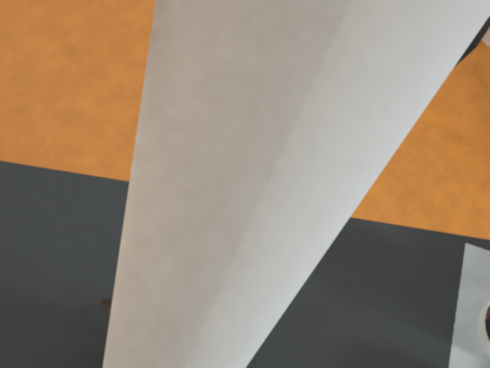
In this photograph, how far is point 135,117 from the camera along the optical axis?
1736 mm

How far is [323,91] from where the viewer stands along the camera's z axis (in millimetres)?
146

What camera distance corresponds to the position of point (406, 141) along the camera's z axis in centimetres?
185.6

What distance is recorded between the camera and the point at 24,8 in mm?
1812

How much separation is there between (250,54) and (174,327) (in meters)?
0.154

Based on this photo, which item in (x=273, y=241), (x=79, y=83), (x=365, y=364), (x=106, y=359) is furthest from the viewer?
(x=79, y=83)

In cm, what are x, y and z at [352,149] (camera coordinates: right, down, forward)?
(2.6, -0.8, 16.5)

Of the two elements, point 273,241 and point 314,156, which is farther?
point 273,241

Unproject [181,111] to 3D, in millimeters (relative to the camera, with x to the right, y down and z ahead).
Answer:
(-16, -18, 174)

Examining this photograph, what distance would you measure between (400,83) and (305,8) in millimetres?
30

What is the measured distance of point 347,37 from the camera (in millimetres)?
132

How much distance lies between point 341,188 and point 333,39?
0.060m

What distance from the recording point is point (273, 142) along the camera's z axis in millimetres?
162

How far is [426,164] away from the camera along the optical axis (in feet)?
6.028

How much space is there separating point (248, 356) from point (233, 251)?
11.8cm

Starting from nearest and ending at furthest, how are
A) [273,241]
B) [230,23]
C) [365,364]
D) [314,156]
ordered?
1. [230,23]
2. [314,156]
3. [273,241]
4. [365,364]

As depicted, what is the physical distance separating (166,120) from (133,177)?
5.5cm

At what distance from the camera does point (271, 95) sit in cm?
15.1

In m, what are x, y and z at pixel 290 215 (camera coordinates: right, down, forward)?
(0.013, 0.009, 0.190)

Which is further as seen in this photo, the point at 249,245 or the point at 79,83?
the point at 79,83

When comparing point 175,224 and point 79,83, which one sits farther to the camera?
point 79,83

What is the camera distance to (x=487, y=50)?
2.047m

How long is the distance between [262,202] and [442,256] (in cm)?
51.4
